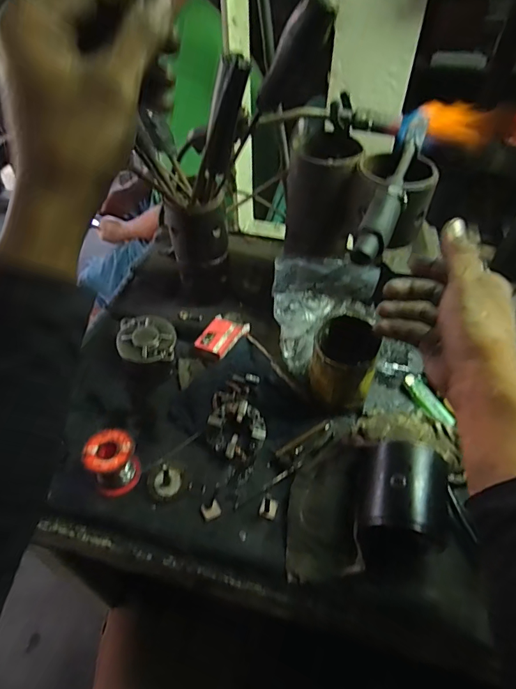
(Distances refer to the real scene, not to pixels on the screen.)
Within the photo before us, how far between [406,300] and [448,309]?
0.077m

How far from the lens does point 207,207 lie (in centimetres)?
52.0

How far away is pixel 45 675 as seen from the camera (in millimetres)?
1016

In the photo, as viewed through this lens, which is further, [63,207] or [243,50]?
[243,50]

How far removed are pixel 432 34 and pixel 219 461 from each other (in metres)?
2.661

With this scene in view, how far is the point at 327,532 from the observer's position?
41.1 centimetres

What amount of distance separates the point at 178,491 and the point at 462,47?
2694 millimetres

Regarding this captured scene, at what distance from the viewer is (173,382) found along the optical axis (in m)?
0.553

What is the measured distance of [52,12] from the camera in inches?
8.14

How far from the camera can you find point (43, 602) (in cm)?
115.0

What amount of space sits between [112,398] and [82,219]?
1.145 ft

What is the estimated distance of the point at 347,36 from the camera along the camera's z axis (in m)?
0.648

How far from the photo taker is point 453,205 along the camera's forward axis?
2.526m

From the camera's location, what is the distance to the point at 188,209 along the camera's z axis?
52.7 centimetres

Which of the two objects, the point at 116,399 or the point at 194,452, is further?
the point at 116,399

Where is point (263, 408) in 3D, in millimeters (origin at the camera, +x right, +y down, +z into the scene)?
(7, 80, 518)

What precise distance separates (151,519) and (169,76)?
410 millimetres

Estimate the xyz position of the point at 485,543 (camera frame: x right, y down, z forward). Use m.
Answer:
(0.151, 0.132, 0.272)

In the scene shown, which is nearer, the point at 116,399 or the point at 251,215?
the point at 116,399

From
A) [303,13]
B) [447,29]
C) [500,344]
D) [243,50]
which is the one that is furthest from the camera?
[447,29]

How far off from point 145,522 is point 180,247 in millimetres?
350

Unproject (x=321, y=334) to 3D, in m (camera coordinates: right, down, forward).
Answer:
(0.074, -0.012, 0.478)

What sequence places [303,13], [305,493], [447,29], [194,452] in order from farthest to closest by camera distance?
[447,29]
[194,452]
[305,493]
[303,13]
